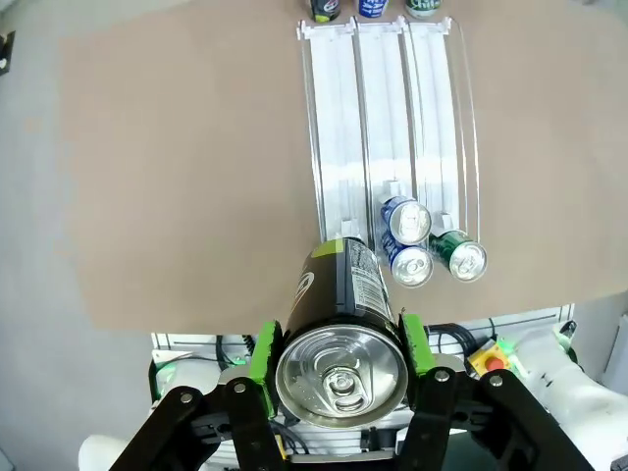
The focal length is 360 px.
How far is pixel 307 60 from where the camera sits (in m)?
0.504

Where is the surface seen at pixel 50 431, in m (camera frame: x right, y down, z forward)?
(-2.030, 1.476, 1.897)

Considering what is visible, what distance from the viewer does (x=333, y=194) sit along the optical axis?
0.541 meters

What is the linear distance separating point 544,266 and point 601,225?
15.9cm

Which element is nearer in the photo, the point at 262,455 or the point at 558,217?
the point at 262,455

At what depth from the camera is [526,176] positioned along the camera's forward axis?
20.50 inches

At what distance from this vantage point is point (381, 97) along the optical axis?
0.505m

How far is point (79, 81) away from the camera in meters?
0.530

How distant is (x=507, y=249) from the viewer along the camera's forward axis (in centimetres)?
55.0

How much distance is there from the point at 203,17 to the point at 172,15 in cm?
6.3

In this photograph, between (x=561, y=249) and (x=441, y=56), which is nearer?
(x=441, y=56)

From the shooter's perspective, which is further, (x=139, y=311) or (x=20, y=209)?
(x=20, y=209)

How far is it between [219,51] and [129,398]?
6.440 feet

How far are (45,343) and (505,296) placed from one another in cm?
238.1

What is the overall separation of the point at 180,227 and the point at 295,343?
1.665ft

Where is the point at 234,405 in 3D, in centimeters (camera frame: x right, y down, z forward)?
(-2.4, 5.0, 9.7)

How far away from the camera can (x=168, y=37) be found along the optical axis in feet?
1.659

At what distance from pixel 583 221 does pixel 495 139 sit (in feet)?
0.805

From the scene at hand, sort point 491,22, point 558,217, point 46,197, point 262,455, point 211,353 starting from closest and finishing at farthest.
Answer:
point 262,455
point 491,22
point 558,217
point 211,353
point 46,197

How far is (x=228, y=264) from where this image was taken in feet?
1.918

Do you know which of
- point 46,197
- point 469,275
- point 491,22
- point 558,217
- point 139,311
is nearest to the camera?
point 469,275

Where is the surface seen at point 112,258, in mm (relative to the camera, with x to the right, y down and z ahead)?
(-381, 35, 598)

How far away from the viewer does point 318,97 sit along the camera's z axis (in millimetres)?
510
